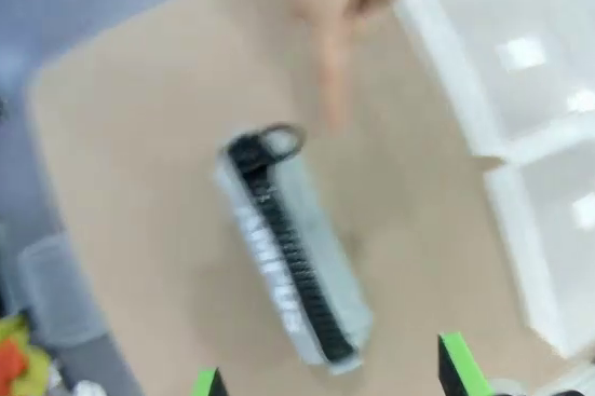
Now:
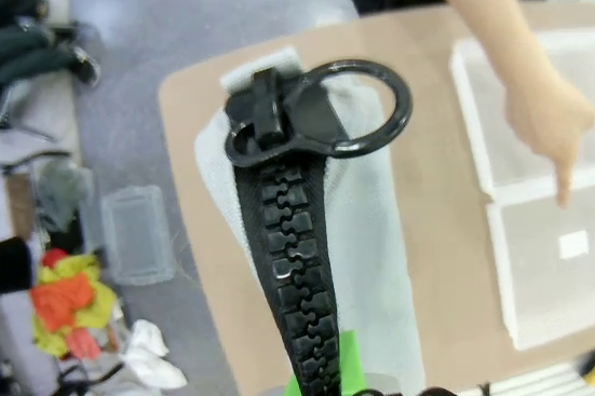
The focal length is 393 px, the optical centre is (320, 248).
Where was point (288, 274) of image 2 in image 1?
moved
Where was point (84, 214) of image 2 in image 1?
[4, 273]
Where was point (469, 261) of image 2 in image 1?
[472, 253]
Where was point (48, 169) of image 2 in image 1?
out of view
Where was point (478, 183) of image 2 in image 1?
[469, 148]
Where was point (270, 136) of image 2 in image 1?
moved
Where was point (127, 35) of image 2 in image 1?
[30, 65]
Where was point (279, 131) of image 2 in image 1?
moved
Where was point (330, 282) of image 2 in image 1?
moved
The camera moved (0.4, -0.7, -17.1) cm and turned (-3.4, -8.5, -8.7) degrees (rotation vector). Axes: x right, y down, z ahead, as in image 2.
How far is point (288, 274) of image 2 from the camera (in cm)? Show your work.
Same point in image 1: it moved, so can't triangulate
Estimated depth ≈ 10.8 cm
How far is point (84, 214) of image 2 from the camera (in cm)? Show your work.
Same point in image 1: (4, 273)
Lens distortion: too large to triangulate
Estimated depth ≈ 140.4 cm
